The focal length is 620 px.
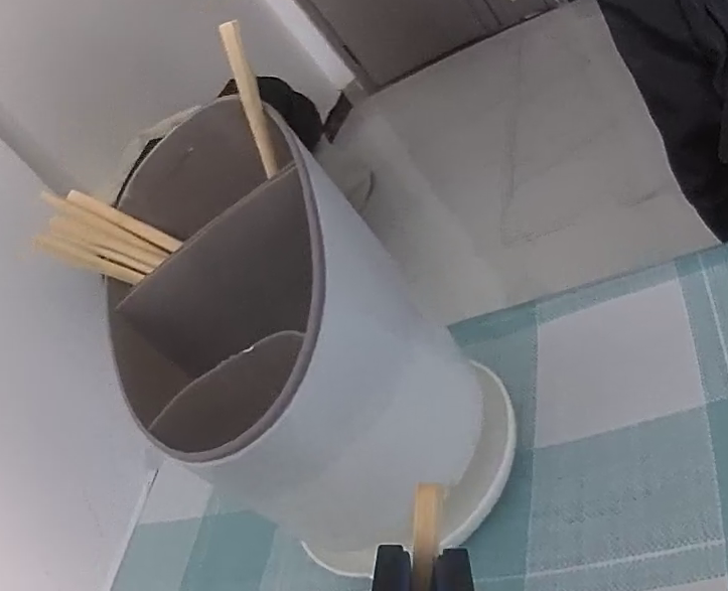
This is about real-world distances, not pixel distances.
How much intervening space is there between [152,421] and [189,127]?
0.117 meters

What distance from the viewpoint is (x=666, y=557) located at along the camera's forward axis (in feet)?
0.570

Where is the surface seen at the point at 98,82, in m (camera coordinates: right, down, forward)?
(-0.688, -0.573, 1.444)

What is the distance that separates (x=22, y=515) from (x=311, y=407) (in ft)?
3.363

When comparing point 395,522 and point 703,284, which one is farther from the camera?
point 703,284

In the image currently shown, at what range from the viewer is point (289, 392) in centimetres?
18.0

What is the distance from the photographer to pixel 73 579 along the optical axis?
967mm

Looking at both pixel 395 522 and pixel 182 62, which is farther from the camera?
pixel 182 62

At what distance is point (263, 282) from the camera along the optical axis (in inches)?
9.06

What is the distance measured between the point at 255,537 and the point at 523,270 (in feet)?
2.724

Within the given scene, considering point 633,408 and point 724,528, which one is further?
point 633,408

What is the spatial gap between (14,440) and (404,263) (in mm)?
856

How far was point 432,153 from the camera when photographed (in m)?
1.656

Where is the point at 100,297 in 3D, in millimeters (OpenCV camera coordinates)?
(-560, -13, 1240)

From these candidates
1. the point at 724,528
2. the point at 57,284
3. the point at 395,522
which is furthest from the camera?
the point at 57,284

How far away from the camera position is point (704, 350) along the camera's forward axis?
0.224m

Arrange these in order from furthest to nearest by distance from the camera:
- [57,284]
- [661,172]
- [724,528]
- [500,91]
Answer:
[500,91]
[57,284]
[661,172]
[724,528]

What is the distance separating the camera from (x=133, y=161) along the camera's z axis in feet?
4.255

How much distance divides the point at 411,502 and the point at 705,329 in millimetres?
141

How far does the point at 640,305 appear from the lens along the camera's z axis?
0.864 feet

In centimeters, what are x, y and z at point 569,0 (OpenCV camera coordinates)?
(72.4, -113.7, 205.6)

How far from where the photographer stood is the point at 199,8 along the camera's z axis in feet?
6.226

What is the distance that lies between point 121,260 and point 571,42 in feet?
5.940
